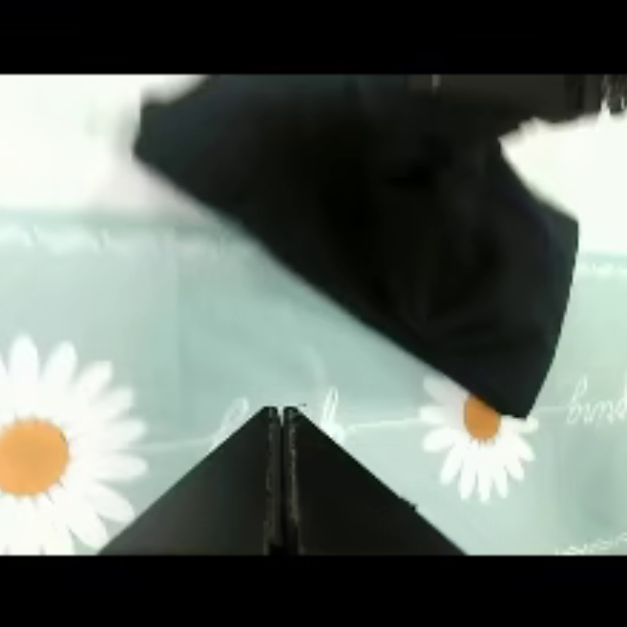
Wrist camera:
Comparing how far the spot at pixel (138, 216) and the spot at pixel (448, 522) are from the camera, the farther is the spot at pixel (448, 522).
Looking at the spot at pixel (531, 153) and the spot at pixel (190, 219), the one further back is the spot at pixel (531, 153).
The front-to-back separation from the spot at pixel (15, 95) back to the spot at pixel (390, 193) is 117 mm.
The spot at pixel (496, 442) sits 509 mm from the camera.
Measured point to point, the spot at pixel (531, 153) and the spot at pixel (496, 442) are 235 mm apart.
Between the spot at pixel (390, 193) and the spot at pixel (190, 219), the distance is 145 mm.
